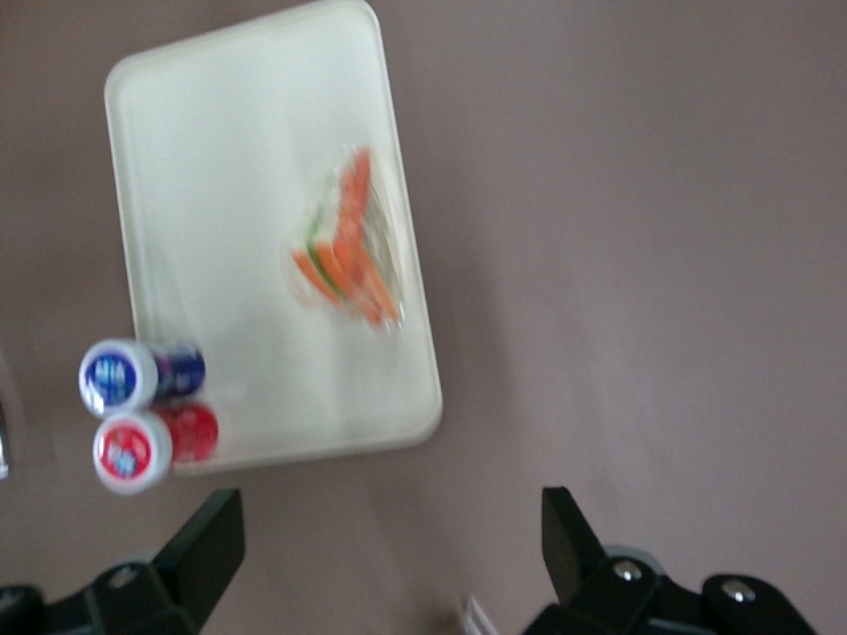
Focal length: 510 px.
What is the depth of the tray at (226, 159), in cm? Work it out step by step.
Actual size: about 39.2 cm
Edges: (232, 27), (304, 457)
Apparent size = sqrt((304 - 232)^2 + (457 - 27)^2) = 436 px
Depth = focal length * actual size / apparent size = 510 * 39.2 / 436 = 45.9 cm
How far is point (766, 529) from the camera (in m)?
0.38
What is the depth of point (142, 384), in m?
0.38
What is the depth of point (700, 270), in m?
0.39
